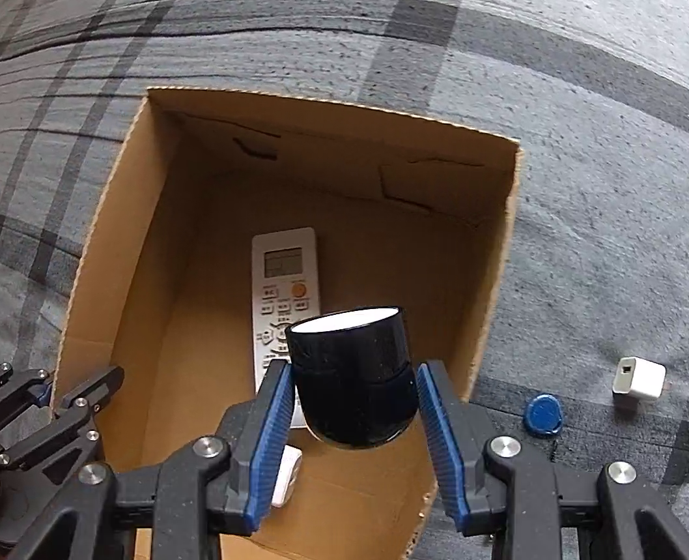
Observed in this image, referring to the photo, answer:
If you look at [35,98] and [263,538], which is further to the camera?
[35,98]

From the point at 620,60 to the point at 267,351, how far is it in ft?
1.285

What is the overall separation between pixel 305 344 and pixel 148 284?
7.60 inches

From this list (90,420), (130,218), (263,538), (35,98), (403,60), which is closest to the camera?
(90,420)

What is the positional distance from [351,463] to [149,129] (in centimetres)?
26.0

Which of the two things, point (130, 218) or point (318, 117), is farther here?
point (130, 218)

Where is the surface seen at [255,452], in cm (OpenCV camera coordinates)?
(-2.0, 3.8, 8.2)

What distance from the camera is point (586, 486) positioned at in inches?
2.68

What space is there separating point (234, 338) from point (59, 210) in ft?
0.817

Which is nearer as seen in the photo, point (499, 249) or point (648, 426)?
point (499, 249)

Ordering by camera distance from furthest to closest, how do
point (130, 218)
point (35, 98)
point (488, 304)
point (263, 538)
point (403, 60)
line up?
point (35, 98) → point (403, 60) → point (263, 538) → point (130, 218) → point (488, 304)

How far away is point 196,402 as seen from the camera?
28.6cm

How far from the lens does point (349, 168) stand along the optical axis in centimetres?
24.2

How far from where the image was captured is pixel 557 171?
0.262 metres

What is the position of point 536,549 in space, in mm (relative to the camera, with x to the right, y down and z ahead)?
(31, 45, 50)

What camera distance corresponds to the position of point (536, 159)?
0.265 metres

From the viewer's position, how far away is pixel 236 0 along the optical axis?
1.115ft

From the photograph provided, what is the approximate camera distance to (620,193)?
0.830 ft

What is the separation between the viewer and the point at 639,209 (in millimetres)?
248

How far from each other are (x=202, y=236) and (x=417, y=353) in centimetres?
18.5

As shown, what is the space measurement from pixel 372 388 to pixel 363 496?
0.191 metres

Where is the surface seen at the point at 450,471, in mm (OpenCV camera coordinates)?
(23, 42, 78)

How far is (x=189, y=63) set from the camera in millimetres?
338
